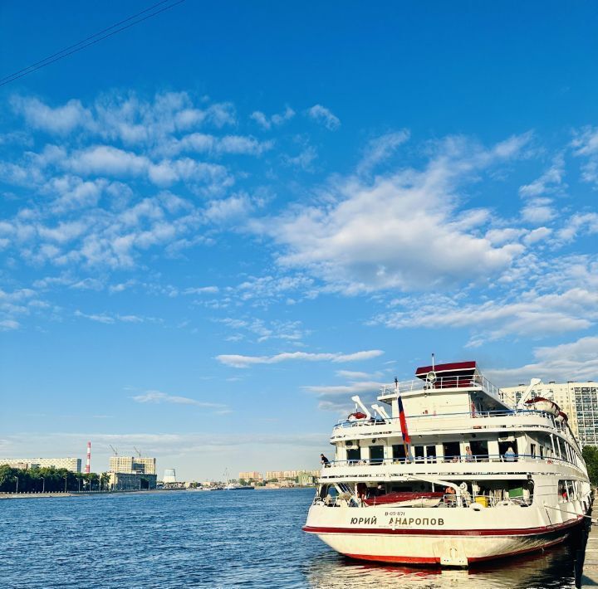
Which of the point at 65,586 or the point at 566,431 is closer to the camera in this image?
the point at 65,586

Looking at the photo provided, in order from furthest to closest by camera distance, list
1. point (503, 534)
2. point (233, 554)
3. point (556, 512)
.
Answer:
point (233, 554) > point (556, 512) > point (503, 534)

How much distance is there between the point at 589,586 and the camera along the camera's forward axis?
19.9 metres

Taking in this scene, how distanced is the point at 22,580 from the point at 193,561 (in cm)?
1040

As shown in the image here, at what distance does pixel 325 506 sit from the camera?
30.2 m

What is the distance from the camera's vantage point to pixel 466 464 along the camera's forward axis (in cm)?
2894

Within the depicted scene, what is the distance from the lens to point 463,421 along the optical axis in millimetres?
30438

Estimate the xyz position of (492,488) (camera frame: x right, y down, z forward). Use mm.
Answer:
(10038, 10038, 30672)

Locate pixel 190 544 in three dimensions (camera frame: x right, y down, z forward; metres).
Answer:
(-9.19, 21.23, 50.25)

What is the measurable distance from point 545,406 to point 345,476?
15372 mm

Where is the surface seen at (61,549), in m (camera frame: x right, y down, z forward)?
(-19.86, 21.39, 49.62)

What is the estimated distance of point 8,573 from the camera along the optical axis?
123 ft

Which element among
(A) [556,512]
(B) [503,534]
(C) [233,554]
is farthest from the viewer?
(C) [233,554]

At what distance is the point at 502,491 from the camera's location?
99.1ft

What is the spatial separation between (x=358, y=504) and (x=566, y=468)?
15241mm

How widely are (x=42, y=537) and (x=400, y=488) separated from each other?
149 feet

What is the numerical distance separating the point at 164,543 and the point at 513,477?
34.8 metres

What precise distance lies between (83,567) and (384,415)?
74.1 ft

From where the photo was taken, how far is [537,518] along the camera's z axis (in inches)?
1115

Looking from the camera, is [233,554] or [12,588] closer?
[12,588]

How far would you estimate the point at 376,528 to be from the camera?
90.3ft

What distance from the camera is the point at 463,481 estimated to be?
29.6 metres
